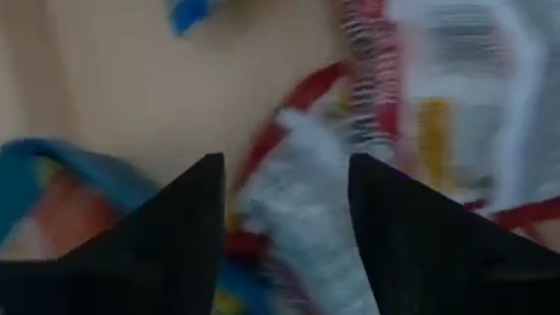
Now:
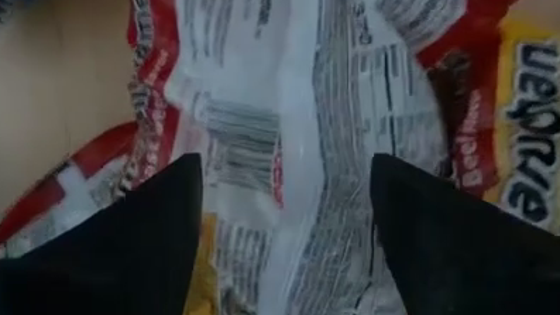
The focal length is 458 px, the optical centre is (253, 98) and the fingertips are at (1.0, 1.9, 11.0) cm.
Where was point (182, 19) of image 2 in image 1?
out of view
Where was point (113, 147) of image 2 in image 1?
[319, 86]
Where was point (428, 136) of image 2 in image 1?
out of view
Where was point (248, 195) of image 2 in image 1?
[477, 71]
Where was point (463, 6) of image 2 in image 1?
out of view
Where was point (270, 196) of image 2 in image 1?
[496, 69]
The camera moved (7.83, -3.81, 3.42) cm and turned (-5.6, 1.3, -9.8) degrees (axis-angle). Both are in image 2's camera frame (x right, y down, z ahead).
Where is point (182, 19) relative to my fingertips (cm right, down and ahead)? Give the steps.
Same point in image 1: out of view, so can't triangulate
Depth ≈ 13.5 cm
Right of the camera = (x − centre x) × depth ÷ focal length = (182 − 253) × 13.5 ÷ 458 = -2.1 cm
Down from the camera = (y − centre y) × depth ÷ focal length = (19 − 98) × 13.5 ÷ 458 = -2.3 cm
Offset = (right, down, depth) − fingertips = (-2.1, -2.3, 13.5) − (1.0, 1.9, 11.0) = (-3.1, -4.2, 2.5) cm
Between the fingers? no
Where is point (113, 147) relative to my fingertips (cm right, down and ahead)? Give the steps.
Same point in image 1: (319, 86)
Lens distortion: small
With the camera's turn undone = (319, 86) rotated by (5.6, -1.3, 9.8) degrees = (314, 52)
Parallax in x = 314 − 113 = 201 px
Pixels from centre = 314 − 253 = 61 px
Depth = (focal length × move right − pixels from centre × move ahead) ÷ parallax = (458 × 7.83 − 61 × 3.42) ÷ 201 = (3586.14 − 208.62) ÷ 201 = 3377.52 ÷ 201 = 16.8 cm
Right of the camera = (x − centre x) × depth ÷ focal length = (113 − 253) × 16.8 ÷ 458 = -5.1 cm
Down from the camera = (y − centre y) × depth ÷ focal length = (147 − 98) × 16.8 ÷ 458 = 1.8 cm
Offset = (right, down, depth) − fingertips = (-5.1, 1.8, 16.8) − (1.0, 1.9, 11.0) = (-6.1, -0.1, 5.8) cm
Between the fingers? no
